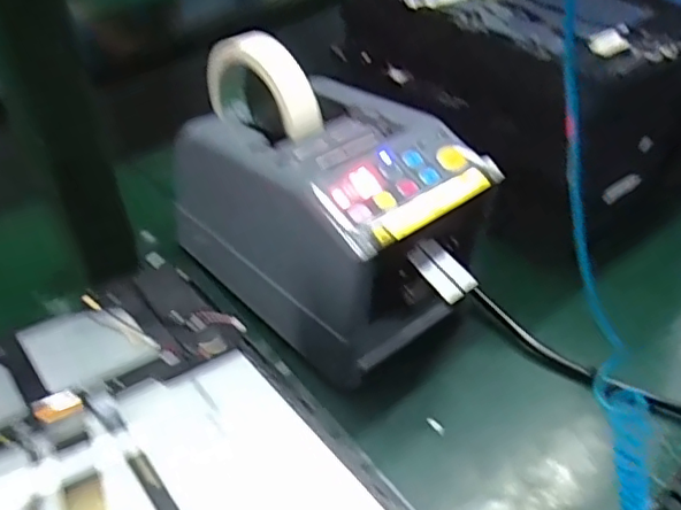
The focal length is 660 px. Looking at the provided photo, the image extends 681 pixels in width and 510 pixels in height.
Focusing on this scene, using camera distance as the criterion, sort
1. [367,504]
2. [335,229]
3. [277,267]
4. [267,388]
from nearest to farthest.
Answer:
[367,504] → [267,388] → [335,229] → [277,267]

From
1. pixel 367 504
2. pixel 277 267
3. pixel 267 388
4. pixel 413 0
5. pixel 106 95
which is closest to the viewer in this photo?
pixel 367 504

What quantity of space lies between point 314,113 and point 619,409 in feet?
0.838

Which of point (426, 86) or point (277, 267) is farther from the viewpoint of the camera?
point (426, 86)

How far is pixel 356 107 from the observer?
41.3 cm

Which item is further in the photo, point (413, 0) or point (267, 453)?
point (413, 0)

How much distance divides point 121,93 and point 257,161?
1119mm

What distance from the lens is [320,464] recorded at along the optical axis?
0.225m

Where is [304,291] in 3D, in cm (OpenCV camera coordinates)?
(-2.1, 2.1, 37.7)

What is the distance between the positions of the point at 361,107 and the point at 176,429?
9.72 inches

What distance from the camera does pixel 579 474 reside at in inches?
14.06

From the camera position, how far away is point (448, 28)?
464 millimetres

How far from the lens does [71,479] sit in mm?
216

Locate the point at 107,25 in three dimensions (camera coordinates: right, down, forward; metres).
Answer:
(-0.459, -0.452, 1.294)

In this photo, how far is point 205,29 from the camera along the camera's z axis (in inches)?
53.59

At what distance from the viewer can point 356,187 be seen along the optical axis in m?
0.341

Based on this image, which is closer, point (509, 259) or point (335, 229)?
point (335, 229)

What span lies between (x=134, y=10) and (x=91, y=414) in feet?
4.057

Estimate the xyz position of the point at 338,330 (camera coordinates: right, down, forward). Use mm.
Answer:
(-1, 42, 365)

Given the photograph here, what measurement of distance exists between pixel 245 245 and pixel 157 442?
0.661 ft

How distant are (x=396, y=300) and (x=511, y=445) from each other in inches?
4.26

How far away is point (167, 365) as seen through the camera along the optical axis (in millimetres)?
256

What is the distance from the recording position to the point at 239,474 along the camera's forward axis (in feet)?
0.722
